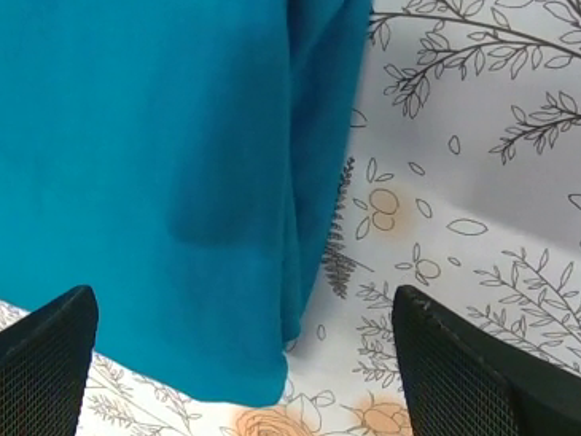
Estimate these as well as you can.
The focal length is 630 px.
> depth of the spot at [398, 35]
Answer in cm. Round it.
17 cm.
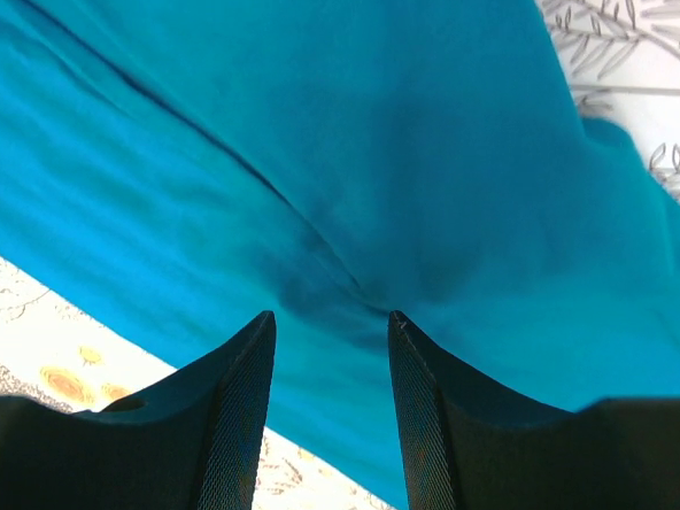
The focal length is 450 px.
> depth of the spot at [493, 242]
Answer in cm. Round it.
13 cm.
